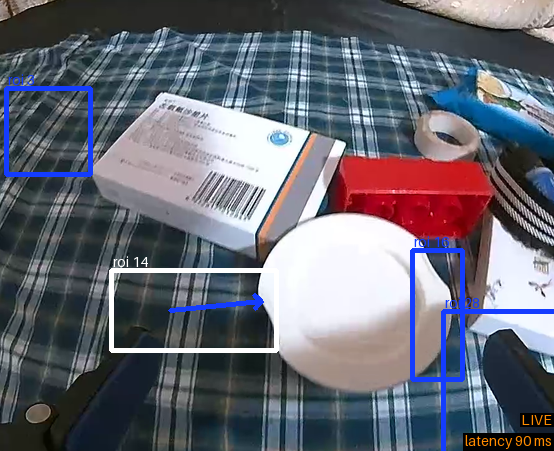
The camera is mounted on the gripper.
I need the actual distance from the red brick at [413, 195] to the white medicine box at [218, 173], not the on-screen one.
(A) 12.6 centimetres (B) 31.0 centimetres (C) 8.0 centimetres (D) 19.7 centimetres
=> C
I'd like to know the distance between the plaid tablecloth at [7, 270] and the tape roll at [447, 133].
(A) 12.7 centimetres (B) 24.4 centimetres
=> B
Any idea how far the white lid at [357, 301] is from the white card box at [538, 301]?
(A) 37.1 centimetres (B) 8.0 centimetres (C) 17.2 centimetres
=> B
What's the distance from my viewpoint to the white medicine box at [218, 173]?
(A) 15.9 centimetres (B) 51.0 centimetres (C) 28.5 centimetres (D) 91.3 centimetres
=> A
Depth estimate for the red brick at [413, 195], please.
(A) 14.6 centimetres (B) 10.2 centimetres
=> A
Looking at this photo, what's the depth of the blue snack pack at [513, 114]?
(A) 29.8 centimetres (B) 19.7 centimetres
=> B
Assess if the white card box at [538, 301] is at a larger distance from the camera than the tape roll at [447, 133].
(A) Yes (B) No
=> B
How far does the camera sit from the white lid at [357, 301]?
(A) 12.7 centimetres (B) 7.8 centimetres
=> A
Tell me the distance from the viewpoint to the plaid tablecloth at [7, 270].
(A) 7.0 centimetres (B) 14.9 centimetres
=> B
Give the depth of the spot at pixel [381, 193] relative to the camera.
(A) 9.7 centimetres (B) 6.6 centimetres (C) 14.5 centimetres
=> C
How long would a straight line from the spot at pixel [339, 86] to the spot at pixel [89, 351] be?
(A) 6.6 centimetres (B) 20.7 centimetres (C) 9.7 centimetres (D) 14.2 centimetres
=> B
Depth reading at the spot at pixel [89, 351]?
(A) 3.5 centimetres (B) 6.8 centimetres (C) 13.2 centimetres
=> C
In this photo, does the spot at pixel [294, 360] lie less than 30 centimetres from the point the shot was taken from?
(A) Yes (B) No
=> A
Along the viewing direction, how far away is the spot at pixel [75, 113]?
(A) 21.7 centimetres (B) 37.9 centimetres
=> A
